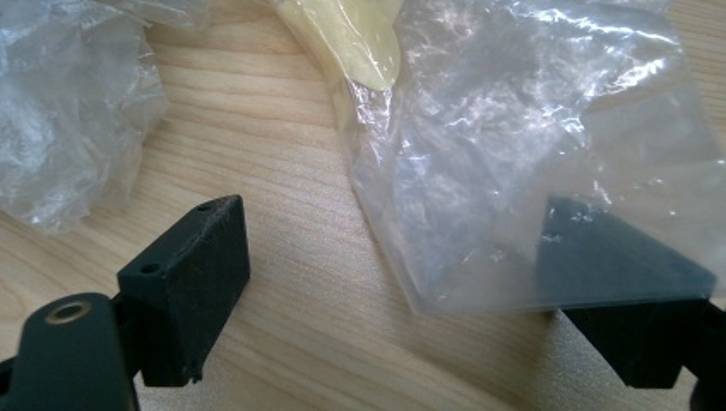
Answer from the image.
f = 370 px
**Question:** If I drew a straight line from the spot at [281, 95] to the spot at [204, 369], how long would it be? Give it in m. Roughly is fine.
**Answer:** 0.09 metres

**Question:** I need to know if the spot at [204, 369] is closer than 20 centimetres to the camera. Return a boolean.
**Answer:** true

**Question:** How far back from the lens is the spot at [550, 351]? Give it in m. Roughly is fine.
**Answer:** 0.09 metres

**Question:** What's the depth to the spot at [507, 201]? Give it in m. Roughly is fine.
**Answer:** 0.10 metres

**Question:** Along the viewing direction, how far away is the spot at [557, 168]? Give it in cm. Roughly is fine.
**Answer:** 10 centimetres

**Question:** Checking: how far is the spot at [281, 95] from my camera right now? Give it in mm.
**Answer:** 131 millimetres

